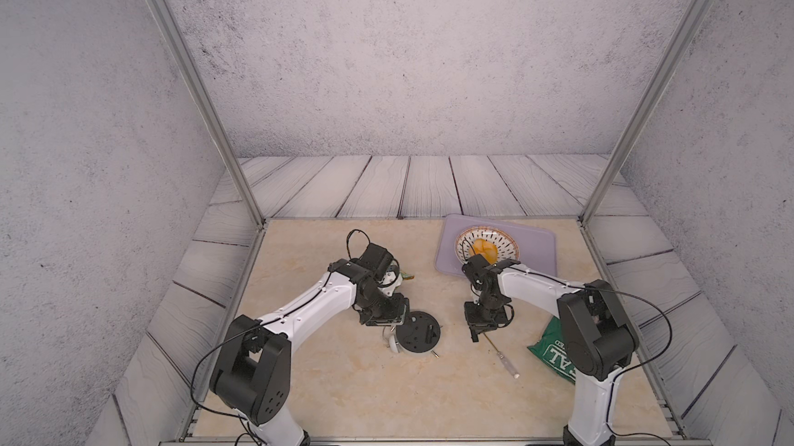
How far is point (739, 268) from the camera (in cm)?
69.9
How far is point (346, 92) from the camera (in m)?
0.931
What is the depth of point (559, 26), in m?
0.812
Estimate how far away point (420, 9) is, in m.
0.789
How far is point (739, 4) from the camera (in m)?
0.693
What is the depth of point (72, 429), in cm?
56.9
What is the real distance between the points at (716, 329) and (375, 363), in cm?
78.2
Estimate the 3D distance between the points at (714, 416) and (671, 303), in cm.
26.0
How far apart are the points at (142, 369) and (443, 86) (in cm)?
96.2
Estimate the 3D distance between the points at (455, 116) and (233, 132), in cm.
64.6
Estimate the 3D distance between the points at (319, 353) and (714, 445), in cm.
93.5
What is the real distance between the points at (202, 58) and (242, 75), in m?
0.094
